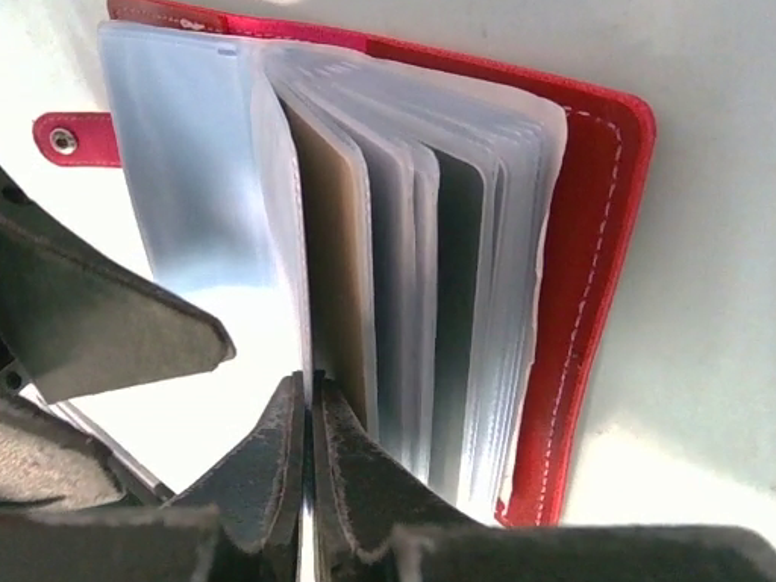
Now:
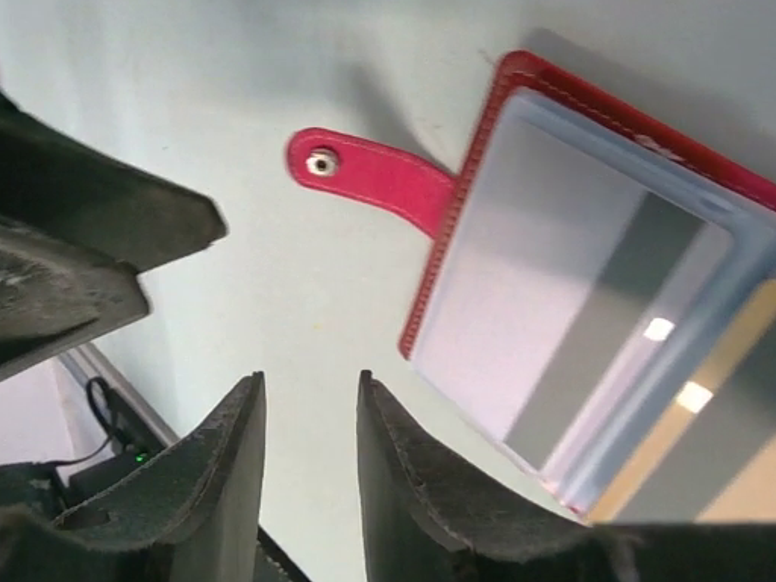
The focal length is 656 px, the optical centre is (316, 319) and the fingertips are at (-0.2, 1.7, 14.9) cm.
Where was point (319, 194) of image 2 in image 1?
[68, 169]
